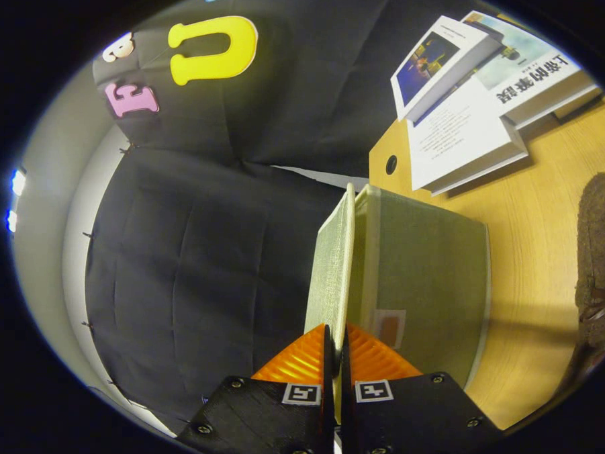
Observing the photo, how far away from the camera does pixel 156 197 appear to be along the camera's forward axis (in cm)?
89.8

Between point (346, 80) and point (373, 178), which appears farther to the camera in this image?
point (373, 178)

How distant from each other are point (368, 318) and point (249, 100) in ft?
2.408

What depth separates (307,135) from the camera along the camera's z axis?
721 mm

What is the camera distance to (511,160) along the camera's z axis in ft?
0.420

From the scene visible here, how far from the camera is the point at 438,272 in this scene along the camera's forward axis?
0.167 metres

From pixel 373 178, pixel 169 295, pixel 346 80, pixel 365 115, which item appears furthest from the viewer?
pixel 169 295

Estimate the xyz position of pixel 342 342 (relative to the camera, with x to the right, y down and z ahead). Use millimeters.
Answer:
(20, 74, 106)

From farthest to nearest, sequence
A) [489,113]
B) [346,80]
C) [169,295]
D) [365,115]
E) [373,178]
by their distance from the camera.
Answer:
[169,295]
[373,178]
[365,115]
[346,80]
[489,113]

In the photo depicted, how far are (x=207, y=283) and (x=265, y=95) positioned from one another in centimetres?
81.3

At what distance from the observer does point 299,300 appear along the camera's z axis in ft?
2.789

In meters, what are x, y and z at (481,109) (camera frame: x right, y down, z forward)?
(0.174, -0.145, 0.137)

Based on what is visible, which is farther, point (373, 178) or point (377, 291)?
point (373, 178)

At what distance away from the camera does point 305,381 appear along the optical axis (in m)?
0.072

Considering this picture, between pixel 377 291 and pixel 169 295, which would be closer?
pixel 377 291

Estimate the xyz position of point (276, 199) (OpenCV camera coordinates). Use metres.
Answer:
(-0.113, -0.135, 0.949)

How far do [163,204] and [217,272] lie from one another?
45.9 centimetres

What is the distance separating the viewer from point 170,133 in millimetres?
823

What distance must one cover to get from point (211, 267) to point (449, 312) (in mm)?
868

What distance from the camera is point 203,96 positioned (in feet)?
1.897

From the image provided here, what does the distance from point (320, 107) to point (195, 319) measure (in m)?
1.005

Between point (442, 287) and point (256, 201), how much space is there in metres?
0.863

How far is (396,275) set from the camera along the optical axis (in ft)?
0.518
